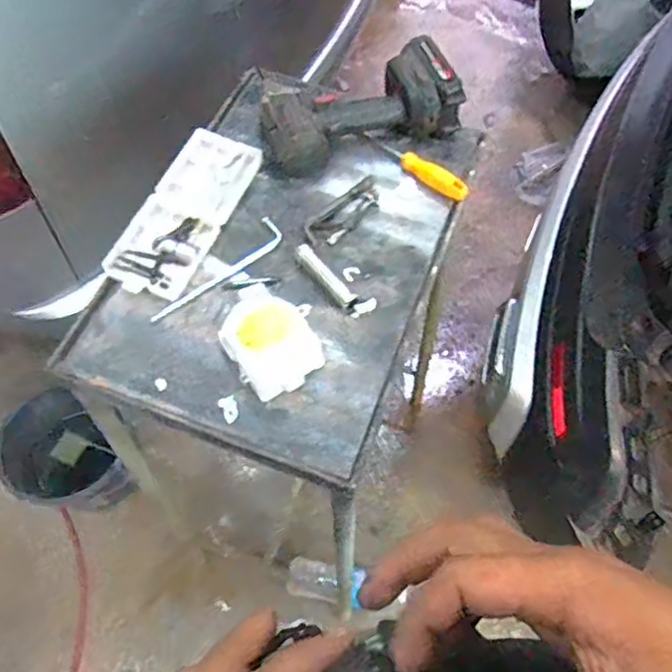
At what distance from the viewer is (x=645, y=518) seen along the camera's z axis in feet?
3.360

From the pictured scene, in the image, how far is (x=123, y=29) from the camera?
1.303 metres

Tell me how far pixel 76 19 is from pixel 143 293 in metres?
0.885

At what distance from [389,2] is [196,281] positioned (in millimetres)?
2197

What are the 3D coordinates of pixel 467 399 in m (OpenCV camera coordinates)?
(0.322, 0.154, 1.554)

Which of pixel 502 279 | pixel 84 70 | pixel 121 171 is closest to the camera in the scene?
pixel 84 70

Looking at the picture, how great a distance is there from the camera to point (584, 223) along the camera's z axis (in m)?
1.208

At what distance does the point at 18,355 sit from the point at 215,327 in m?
1.166

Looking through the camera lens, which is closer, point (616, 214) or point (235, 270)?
point (235, 270)

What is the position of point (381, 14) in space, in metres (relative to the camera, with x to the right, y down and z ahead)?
(0.179, -1.272, 2.515)

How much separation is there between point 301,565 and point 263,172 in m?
0.882

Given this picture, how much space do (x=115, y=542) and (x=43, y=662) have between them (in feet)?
0.845

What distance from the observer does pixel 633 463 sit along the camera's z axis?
1.024 meters

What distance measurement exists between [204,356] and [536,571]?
442 millimetres

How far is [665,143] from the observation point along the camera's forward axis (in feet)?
3.711

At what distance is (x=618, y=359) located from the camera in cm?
103.9

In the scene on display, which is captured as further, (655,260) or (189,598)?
(189,598)

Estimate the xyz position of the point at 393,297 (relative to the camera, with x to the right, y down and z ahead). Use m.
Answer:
(0.060, -0.040, 0.670)

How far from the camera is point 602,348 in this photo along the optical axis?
1.073 metres

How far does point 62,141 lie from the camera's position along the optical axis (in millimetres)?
1366

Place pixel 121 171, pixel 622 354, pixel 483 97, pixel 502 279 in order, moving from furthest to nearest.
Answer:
pixel 483 97 > pixel 502 279 > pixel 121 171 > pixel 622 354

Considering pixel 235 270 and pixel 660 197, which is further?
pixel 660 197

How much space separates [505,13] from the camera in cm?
227.5
